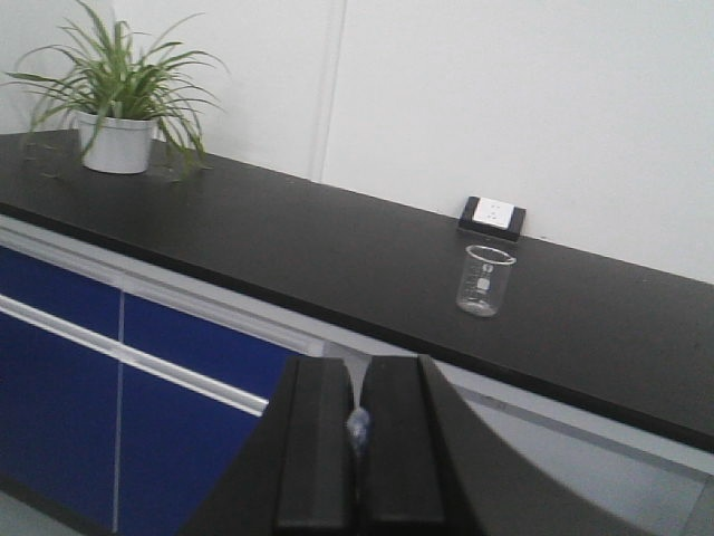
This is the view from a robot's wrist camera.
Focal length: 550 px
Q: Check the photo: how much farther is pixel x=360, y=53 than pixel x=461, y=374?
A: By about 66 centimeters.
Q: Along the viewing direction, how far away is pixel x=454, y=97?
A: It's 135 centimeters away.
Q: Find the depth of pixel x=433, y=159.
A: About 141 centimeters.
Q: Determine whether pixel x=29, y=67 is positioned at a distance of less than 270 centimeters from the camera. Answer yes or no.
A: Yes.
